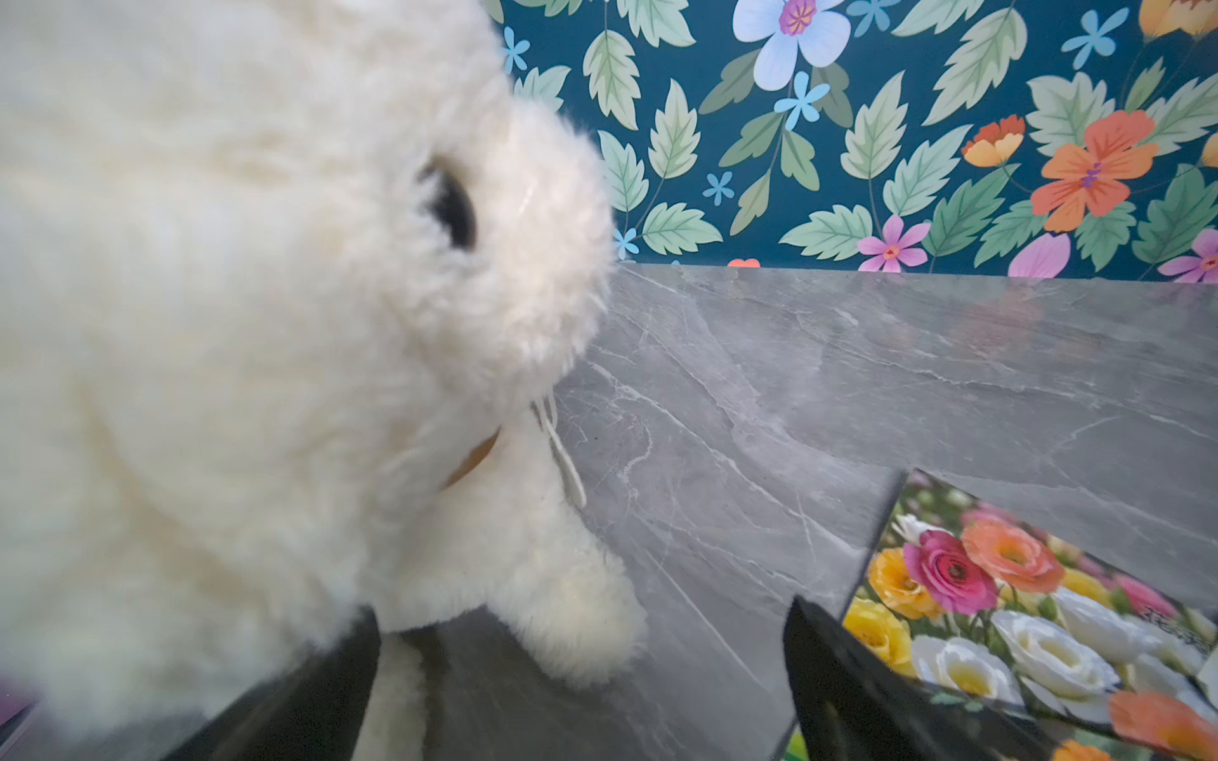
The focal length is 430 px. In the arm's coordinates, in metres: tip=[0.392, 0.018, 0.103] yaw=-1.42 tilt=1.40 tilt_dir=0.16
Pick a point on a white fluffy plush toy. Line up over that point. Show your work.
White fluffy plush toy: pixel (306, 255)
Spot straight below the gripper: (600, 757)
Offset right in the image ≈ -0.037 m
Offset up in the image ≈ 0.012 m
Image right, in the arm's axes = (cos(yaw), sin(yaw)) = (cos(-1.42), sin(-1.42)) = (0.150, -0.989)
Image up, in the arm's axes = (-sin(yaw), cos(yaw)) = (0.989, 0.150)
Move = offset right × image right + offset up × image up = -0.037 × (0.150, -0.989) + 0.012 × (0.989, 0.150) = (0.006, 0.038) m
New position = tip + move = (0.392, 0.018) + (0.006, 0.038) = (0.398, 0.056) m
Length of the move = √(0.006² + 0.038²) = 0.038 m
Lined up before the move (within 0.02 m)? 0.038 ≥ 0.02, so no
